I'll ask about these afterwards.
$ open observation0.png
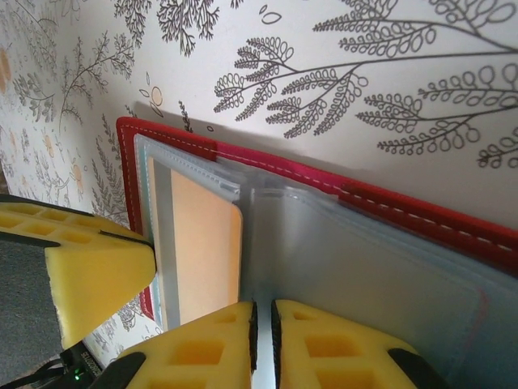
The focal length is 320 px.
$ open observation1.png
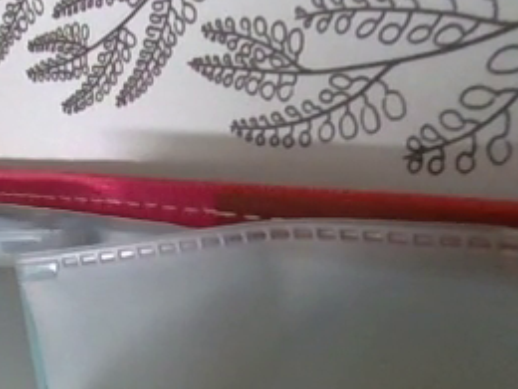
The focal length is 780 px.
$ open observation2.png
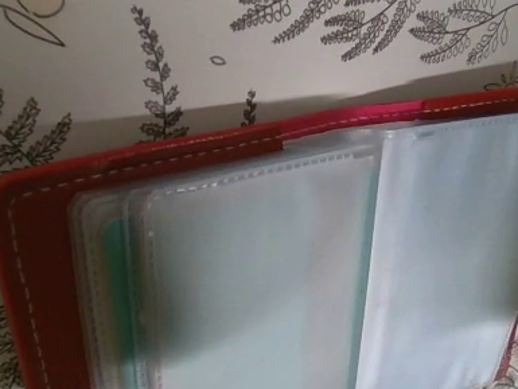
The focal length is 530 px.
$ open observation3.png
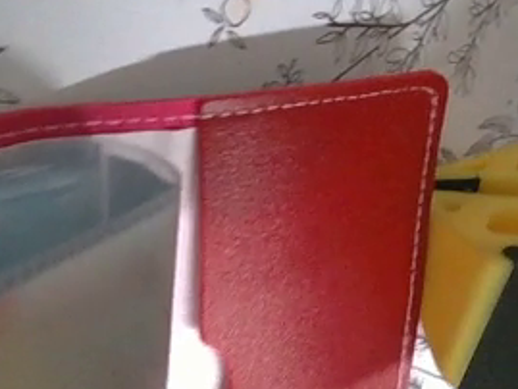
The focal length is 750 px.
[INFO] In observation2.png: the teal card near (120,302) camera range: 0.090 m.
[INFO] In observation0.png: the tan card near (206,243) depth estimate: 0.099 m.
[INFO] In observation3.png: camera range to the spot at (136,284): 0.093 m.
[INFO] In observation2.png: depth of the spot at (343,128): 0.119 m.
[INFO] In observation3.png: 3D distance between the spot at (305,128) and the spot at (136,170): 0.032 m.
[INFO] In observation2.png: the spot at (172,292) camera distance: 0.094 m.
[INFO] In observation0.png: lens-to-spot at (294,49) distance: 0.076 m.
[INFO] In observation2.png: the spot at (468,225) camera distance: 0.143 m.
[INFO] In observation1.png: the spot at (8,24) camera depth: 0.097 m.
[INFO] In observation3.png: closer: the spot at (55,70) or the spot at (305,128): The spot at (55,70).
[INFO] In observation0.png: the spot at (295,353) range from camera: 0.062 m.
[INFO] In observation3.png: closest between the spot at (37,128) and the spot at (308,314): The spot at (37,128).
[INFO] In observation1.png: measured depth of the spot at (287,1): 0.073 m.
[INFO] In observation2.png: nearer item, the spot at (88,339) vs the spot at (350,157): The spot at (88,339).
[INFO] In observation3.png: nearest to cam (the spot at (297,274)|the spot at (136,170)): The spot at (136,170).
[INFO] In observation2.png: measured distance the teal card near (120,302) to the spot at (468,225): 0.097 m.
